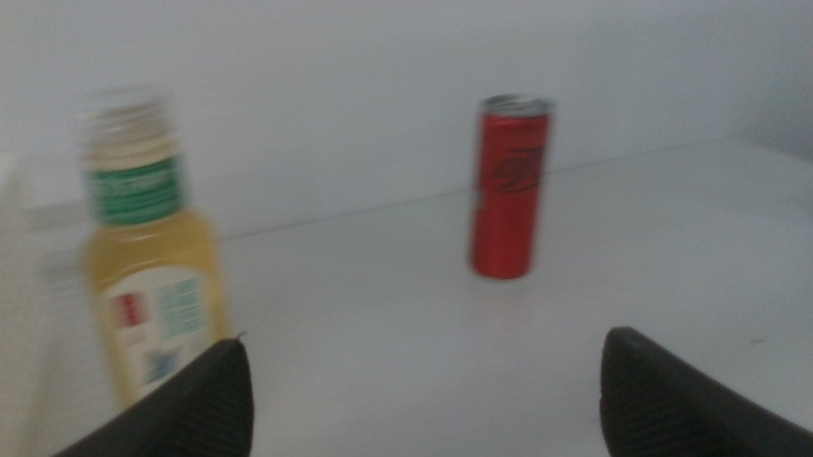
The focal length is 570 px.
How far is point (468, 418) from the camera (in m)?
0.35
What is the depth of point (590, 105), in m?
0.69
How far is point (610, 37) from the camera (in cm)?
65.8
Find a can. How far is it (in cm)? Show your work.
Pixel: (510, 187)
Opposite edges: (492, 277), (519, 96)
Span in pixels = √((519 - 492)² + (277 - 96)²) = 183 px
Real span ≈ 14.9 cm
Distance from the camera = focal length · real span / span in pixels = 570 · 14.9 / 183 = 46.4 cm
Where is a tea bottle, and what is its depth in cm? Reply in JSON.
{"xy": [145, 248], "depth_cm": 27.3}
